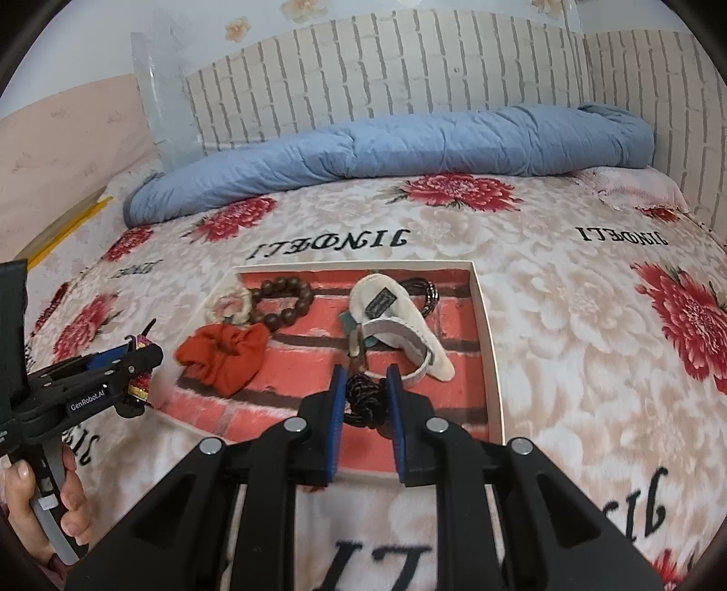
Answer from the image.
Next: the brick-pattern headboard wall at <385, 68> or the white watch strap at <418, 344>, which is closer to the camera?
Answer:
the white watch strap
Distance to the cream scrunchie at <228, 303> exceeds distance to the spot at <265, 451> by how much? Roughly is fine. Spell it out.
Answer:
two hundred forty-six millimetres
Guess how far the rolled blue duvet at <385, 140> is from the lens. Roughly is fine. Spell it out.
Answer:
six hundred seventy-two millimetres
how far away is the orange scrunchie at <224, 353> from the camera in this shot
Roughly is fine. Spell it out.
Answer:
two hundred fifty-two millimetres
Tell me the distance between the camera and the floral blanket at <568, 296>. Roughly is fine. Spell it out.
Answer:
two hundred seventy-one millimetres
